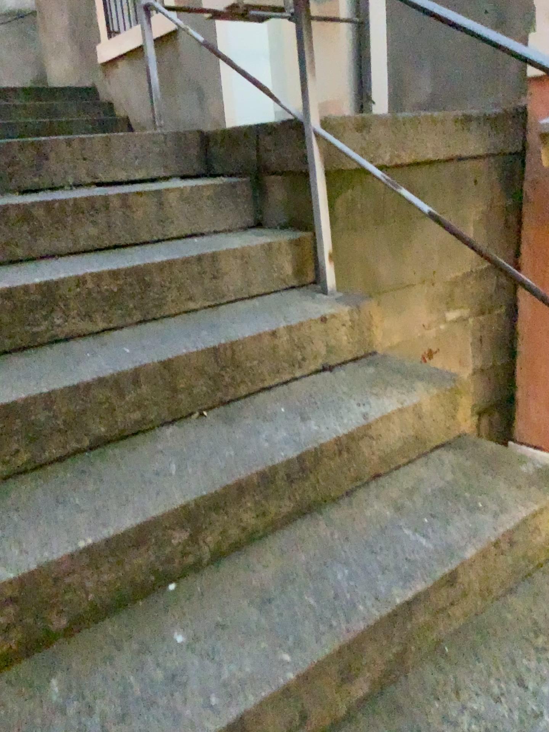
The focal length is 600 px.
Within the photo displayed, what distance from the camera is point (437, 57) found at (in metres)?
2.67

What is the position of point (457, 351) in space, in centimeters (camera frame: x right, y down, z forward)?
(77, -3, 252)

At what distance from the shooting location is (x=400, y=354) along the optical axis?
231 cm

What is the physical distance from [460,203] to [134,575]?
1861mm

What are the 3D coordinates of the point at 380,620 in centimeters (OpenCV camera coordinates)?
(19, 46, 105)

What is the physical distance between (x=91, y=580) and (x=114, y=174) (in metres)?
1.56

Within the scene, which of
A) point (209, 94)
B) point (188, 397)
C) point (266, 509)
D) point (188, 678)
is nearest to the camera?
point (188, 678)

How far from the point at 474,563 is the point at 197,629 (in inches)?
21.9

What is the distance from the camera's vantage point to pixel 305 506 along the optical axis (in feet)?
4.35

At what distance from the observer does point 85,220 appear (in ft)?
6.03

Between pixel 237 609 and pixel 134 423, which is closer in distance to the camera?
pixel 237 609

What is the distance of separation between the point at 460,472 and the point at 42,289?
1.13 metres

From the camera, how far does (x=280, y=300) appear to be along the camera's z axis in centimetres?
187

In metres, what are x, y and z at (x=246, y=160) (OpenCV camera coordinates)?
(-0.10, -0.72, 2.20)

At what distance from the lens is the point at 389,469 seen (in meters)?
1.48

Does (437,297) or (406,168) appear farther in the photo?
(437,297)

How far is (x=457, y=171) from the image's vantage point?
2.29 meters

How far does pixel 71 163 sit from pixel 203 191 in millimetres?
472

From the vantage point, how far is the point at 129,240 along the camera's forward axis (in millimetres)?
1904

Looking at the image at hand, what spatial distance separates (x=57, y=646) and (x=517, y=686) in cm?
82

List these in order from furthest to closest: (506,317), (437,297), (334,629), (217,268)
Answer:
(506,317) > (437,297) > (217,268) > (334,629)

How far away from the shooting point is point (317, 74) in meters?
3.55

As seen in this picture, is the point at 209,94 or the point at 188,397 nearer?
the point at 188,397
